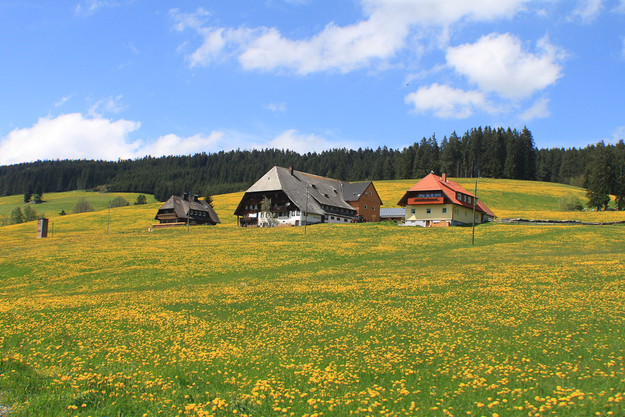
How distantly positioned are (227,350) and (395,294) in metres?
12.0

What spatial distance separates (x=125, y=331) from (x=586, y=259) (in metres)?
34.2

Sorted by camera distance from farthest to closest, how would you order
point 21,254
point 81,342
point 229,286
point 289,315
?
point 21,254
point 229,286
point 289,315
point 81,342

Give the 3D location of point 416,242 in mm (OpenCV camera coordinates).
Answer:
(11718, 3780, 50812)

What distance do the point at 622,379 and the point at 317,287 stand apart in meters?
18.6

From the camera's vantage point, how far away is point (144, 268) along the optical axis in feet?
130

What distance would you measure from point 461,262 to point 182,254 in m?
27.7

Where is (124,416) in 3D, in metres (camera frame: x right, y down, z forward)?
(-4.66, 5.15, 11.20)

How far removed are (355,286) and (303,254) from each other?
16379 mm

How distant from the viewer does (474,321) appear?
781 inches

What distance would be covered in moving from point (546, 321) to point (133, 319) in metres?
19.0

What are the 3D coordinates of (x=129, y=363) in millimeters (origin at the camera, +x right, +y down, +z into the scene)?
(-6301, 5344, 15555)

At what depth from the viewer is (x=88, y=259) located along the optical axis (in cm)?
4500

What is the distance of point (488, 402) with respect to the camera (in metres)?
11.9

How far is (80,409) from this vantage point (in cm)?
1148

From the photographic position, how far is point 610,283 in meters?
26.4

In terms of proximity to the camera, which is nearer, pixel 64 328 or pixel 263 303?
pixel 64 328

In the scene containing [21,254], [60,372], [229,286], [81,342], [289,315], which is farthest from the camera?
[21,254]

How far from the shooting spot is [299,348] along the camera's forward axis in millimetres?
17250

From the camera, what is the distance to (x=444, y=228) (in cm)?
6178

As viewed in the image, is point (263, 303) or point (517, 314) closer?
point (517, 314)

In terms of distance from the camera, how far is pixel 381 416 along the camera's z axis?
11445mm

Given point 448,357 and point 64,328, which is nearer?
point 448,357
